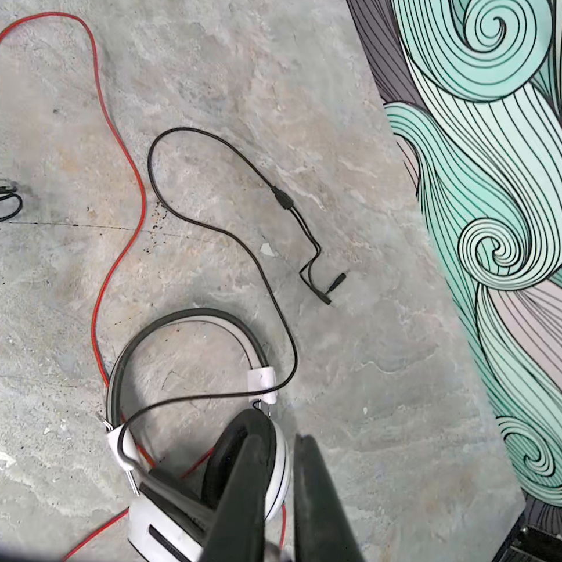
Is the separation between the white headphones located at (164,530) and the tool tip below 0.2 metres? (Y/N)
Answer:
N
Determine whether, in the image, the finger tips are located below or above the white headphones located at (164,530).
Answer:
above
